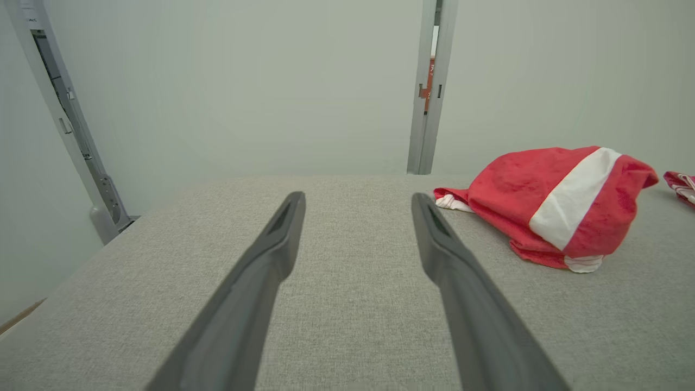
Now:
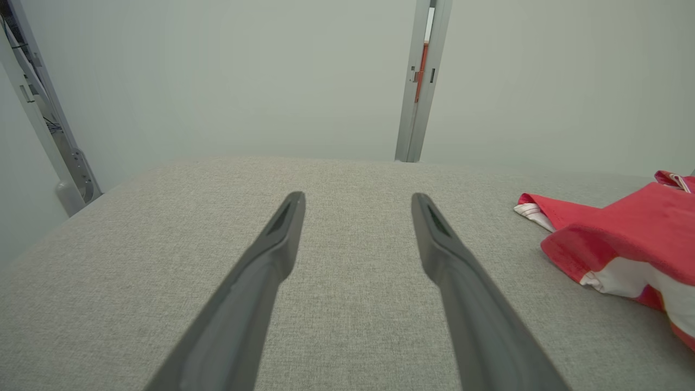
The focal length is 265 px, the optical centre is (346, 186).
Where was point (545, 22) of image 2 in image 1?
[545, 35]
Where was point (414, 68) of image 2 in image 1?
[421, 85]
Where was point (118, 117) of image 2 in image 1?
[144, 143]
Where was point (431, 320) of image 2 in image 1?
hidden
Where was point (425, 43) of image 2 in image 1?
[432, 58]
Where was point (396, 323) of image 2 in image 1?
[427, 323]
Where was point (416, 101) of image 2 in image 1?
[425, 115]
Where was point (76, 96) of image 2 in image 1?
[105, 125]
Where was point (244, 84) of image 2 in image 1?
[262, 108]
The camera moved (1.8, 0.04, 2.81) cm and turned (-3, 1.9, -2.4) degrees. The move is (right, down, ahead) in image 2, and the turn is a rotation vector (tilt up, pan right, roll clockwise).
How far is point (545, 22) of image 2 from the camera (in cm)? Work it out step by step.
Same point in image 1: (545, 35)
Lens distortion: too large to triangulate
Depth: about 61.2 cm
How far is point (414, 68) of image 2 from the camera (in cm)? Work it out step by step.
Same point in image 1: (421, 85)
Lens distortion: small
With the camera's turn undone = (421, 85) rotated by (3, -1.9, 2.4) degrees = (418, 73)
Disparity in y = 73 - 68 = 5 px, too small to triangulate
Depth: about 67.5 cm
